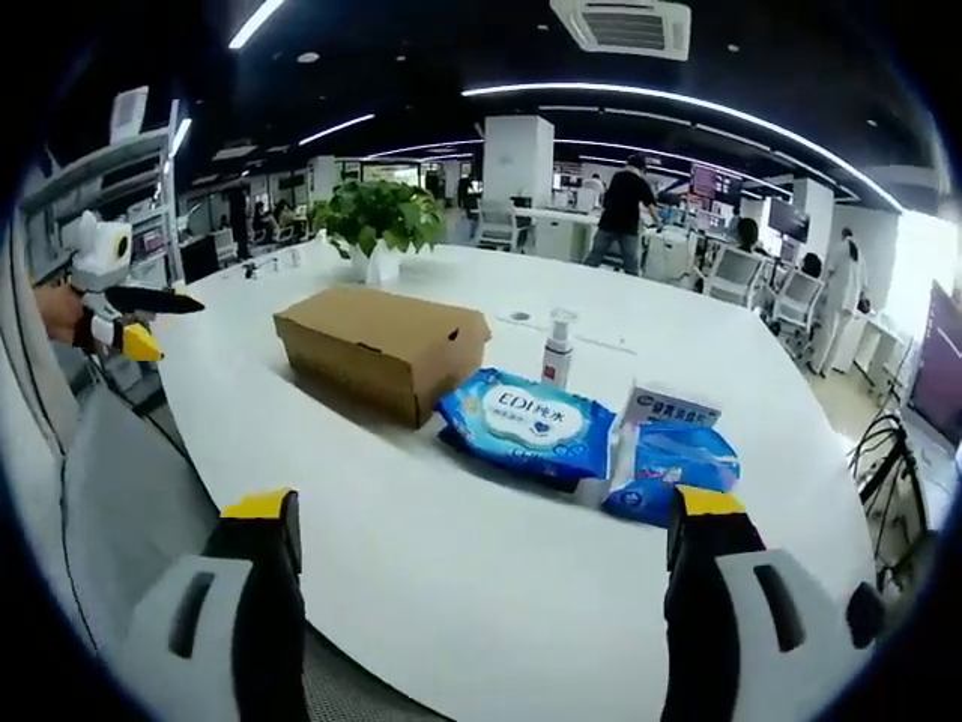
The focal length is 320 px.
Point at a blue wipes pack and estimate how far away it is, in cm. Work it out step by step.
Pixel: (522, 424)
Endpoints: (440, 399), (608, 453)
Apparent size = sqrt((608 - 440)^2 + (453 - 399)^2) = 176 px
Real size: about 17.7 cm
Depth = focal length * real size / apparent size = 320 * 17.7 / 176 = 32.2 cm
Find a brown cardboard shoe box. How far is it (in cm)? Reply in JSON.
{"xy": [399, 352], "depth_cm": 32.4}
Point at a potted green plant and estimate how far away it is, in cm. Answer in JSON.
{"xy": [379, 218], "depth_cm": 72.1}
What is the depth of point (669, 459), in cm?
23.9
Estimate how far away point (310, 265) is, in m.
1.092
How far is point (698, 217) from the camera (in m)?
2.516
